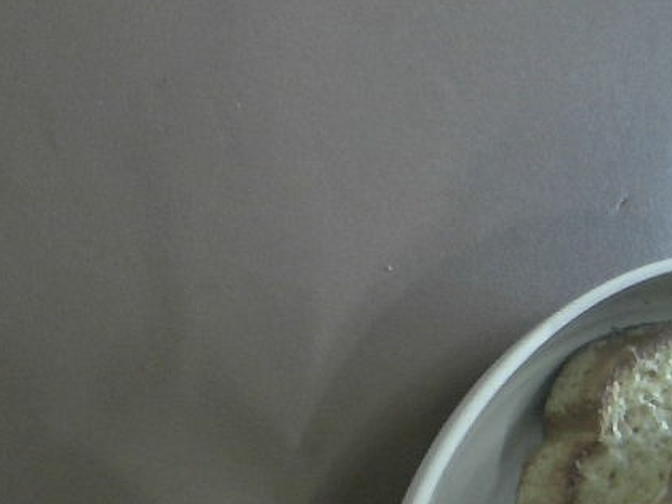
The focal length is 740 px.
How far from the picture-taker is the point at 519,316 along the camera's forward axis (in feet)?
0.65

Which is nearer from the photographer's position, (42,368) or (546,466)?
(42,368)

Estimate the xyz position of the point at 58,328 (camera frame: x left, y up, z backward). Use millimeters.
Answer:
(58, -16, -154)

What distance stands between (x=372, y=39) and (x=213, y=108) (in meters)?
0.04

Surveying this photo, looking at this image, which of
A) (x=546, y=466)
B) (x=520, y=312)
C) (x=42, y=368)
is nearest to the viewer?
(x=42, y=368)

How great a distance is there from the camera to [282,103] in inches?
6.89

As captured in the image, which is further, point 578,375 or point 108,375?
point 578,375

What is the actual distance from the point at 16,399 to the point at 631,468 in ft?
0.45

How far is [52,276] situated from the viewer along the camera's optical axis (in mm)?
154

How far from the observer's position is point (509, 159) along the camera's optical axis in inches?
7.83

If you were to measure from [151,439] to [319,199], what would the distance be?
67 millimetres

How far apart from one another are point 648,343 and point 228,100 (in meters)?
0.12

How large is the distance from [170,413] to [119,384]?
0.01 meters

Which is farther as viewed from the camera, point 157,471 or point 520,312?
point 520,312

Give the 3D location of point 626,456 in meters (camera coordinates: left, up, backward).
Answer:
(-0.067, -0.048, -0.173)

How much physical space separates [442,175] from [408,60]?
30 mm

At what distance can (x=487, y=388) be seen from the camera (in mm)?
164

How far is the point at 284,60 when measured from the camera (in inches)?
6.91

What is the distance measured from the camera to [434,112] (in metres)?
0.19

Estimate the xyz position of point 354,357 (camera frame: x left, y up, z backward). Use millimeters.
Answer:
(-4, -26, -180)

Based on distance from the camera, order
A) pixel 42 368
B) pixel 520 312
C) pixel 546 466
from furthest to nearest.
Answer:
pixel 520 312
pixel 546 466
pixel 42 368

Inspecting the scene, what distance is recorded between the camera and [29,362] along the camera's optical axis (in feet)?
0.50

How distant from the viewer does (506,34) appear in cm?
20.0
